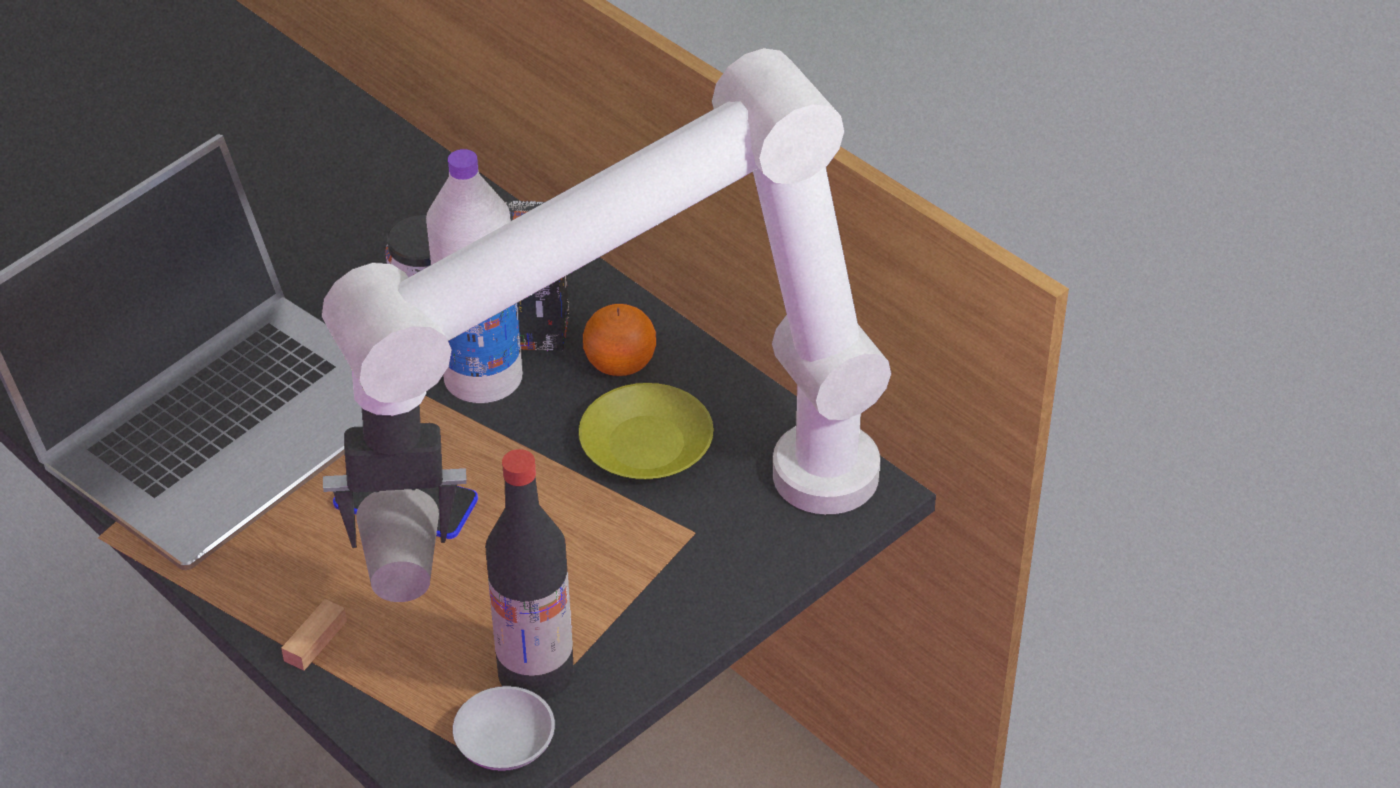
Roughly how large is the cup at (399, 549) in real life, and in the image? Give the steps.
Physical size ≈ 10.8 cm
Endpoints: (396, 490), (402, 601)
Size in pixels = √((402 − 396)² + (601 − 490)²) = 111 px
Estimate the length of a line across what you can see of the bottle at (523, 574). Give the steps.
Physical size ≈ 7.4 cm
Endpoints: (488, 577), (567, 571)
Size in pixels = √((567 − 488)² + (577 − 571)²) = 79 px
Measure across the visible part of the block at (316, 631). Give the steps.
Physical size ≈ 7.8 cm
Endpoints: (289, 663), (339, 606)
Size in pixels = √((339 − 289)² + (663 − 606)²) = 76 px
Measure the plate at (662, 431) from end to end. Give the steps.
Physical size ≈ 14.4 cm
Endpoints: (579, 431), (712, 431)
Size in pixels = 712 − 579 = 133 px
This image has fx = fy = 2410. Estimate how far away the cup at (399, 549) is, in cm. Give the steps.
Depth = focal length × physical size / size in pixels = 2410 × 10.8 / 111 = 234.5 cm
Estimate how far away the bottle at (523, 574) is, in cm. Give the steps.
Depth = focal length × physical size / size in pixels = 2410 × 7.4 / 79 = 225.7 cm
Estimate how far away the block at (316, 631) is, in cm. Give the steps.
Depth = focal length × physical size / size in pixels = 2410 × 7.8 / 76 = 247.3 cm
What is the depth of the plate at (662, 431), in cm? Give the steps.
Depth = focal length × physical size / size in pixels = 2410 × 14.4 / 133 = 260.9 cm
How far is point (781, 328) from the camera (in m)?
2.460
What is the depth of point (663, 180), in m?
2.156
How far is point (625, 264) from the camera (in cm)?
312.8
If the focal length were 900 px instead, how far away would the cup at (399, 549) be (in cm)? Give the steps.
Depth = focal length × physical size / size in pixels = 900 × 10.8 / 111 = 87.6 cm
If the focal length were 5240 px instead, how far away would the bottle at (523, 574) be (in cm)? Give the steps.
Depth = focal length × physical size / size in pixels = 5240 × 7.4 / 79 = 490.8 cm
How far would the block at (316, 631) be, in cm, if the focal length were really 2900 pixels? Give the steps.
Depth = focal length × physical size / size in pixels = 2900 × 7.8 / 76 = 297.6 cm
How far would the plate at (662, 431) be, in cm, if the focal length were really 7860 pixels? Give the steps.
Depth = focal length × physical size / size in pixels = 7860 × 14.4 / 133 = 851.0 cm
